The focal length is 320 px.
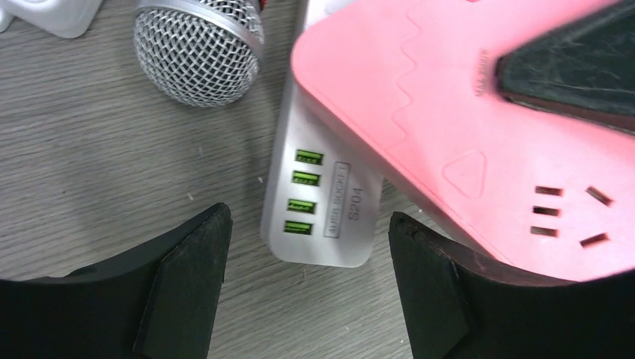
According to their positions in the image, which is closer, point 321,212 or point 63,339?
point 63,339

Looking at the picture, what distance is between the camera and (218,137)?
16.1 cm

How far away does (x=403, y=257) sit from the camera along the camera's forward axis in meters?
0.126

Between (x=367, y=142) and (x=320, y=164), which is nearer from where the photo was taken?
(x=367, y=142)

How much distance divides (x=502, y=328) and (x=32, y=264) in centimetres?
17.8

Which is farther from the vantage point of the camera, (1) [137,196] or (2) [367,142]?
(1) [137,196]

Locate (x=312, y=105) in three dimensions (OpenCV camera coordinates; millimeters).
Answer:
(-2, -26, 115)

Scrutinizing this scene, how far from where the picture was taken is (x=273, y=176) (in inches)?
5.65

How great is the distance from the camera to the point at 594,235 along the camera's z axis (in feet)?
0.314

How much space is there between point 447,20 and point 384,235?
11.7 cm

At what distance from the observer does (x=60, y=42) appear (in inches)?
5.60

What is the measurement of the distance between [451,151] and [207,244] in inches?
3.48

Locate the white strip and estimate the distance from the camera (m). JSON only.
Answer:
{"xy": [317, 250], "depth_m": 0.138}

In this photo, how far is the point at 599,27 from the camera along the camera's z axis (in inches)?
3.61

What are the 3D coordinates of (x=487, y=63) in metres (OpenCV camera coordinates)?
(0.054, -0.037, 0.102)

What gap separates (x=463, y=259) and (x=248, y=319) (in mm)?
118

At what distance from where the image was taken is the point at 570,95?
92mm

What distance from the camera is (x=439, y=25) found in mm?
105
